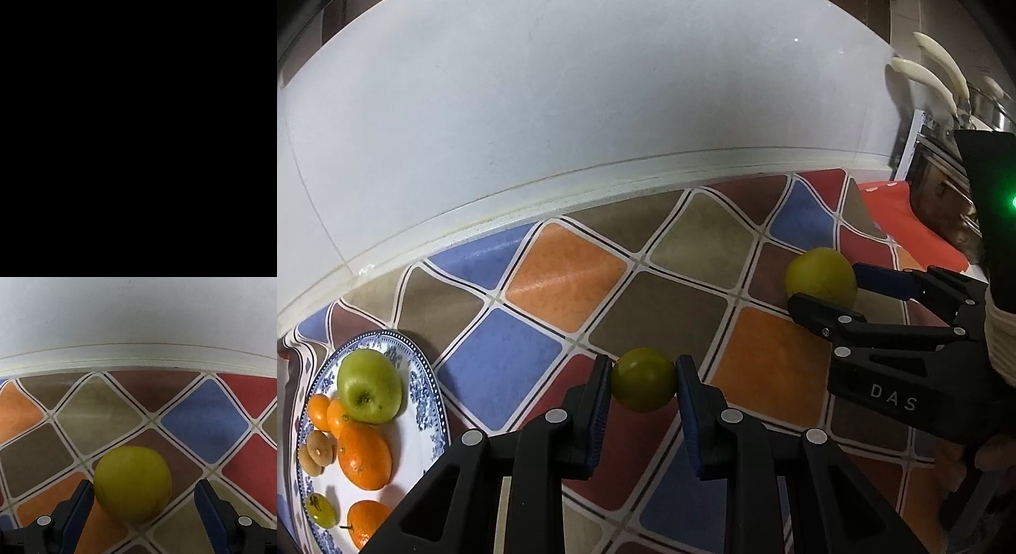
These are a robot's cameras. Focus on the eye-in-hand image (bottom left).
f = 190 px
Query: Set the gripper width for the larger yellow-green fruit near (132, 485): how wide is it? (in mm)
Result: 47 millimeters
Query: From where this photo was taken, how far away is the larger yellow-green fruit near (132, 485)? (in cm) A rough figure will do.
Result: 10 centimeters
